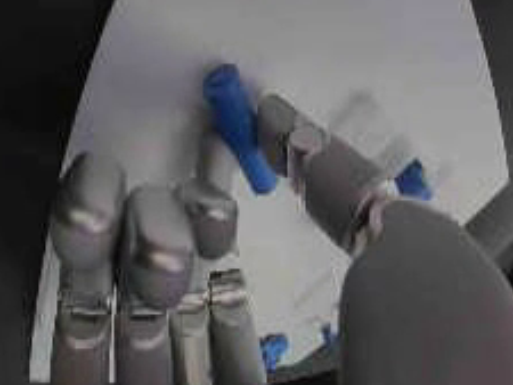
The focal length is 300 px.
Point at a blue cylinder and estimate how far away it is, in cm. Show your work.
Location: (229, 99)
Edge pixels: (216, 66), (259, 191)
Size in the image = sqrt((259 - 216)**2 + (191 - 66)**2) = 132 px
Real size ~ 5.2 cm
Depth = focal length * real size / size in the image = 300 * 5.2 / 132 = 11.8 cm
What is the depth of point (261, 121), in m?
0.120
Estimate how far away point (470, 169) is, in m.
0.233
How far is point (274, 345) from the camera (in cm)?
32.4
